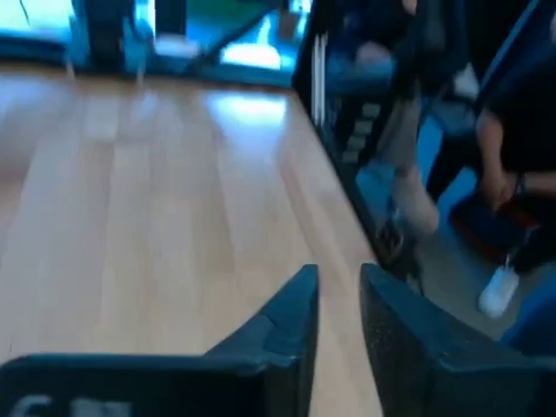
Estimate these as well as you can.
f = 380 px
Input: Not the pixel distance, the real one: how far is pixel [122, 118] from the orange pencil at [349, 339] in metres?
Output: Not in the image
Input: Locate a person with one point.
Output: [555, 138]
